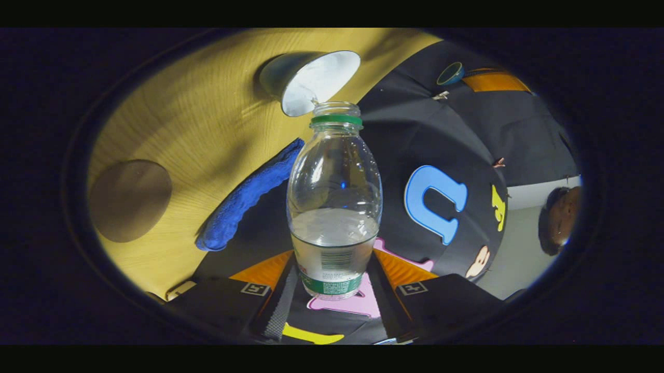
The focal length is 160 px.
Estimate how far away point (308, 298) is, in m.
0.330
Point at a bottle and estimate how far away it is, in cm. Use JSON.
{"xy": [335, 188], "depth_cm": 9.0}
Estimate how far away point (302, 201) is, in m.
0.096
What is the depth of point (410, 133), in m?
0.498
